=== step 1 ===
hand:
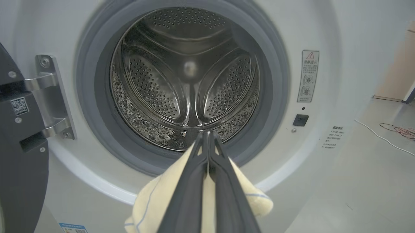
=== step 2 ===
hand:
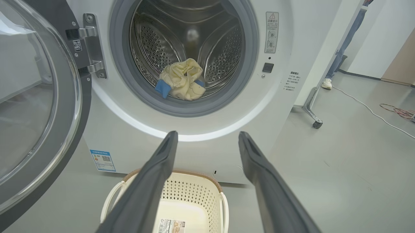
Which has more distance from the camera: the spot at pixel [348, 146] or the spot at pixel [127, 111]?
the spot at pixel [348, 146]

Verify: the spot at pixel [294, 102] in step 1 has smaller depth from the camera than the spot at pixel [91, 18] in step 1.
no

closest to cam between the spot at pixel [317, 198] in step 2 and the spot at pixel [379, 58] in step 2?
the spot at pixel [317, 198] in step 2

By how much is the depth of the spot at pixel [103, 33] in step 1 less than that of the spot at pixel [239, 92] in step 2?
23.0 cm

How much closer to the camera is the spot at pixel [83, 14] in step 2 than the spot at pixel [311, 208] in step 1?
35.1 cm

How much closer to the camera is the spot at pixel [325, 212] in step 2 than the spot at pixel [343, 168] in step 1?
31.5 cm

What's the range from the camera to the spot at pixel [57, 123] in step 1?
23.6 cm

